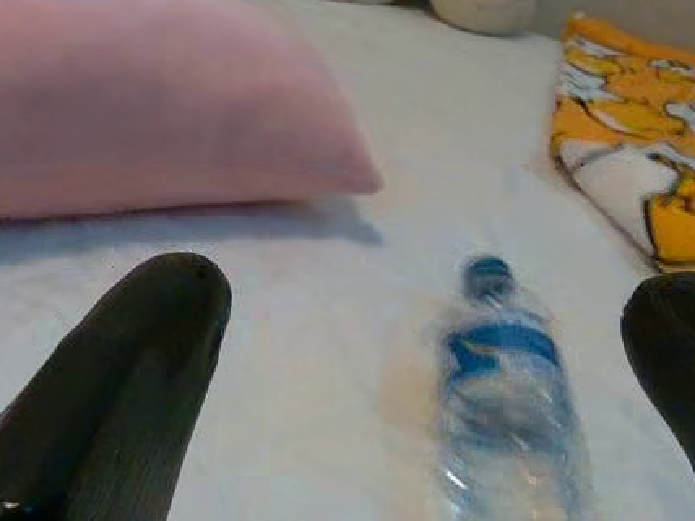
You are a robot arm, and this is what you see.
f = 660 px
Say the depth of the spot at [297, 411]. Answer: approximately 33.1 centimetres
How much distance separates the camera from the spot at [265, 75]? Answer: approximately 40.0 centimetres
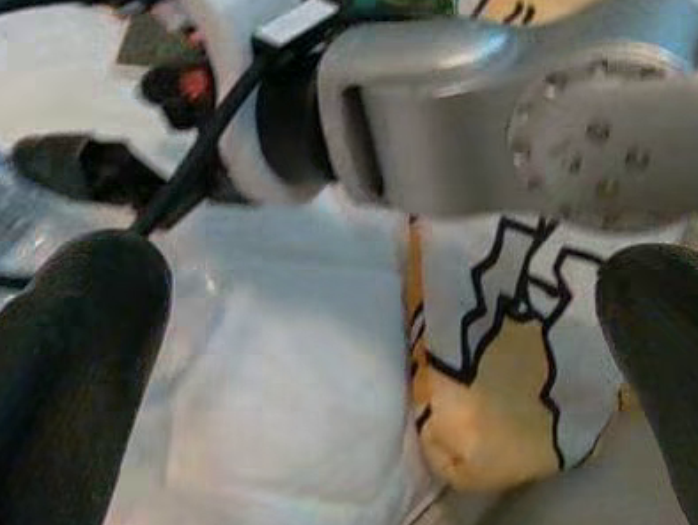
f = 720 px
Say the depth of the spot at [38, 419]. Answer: approximately 6.4 centimetres
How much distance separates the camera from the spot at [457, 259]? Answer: approximately 36.7 centimetres
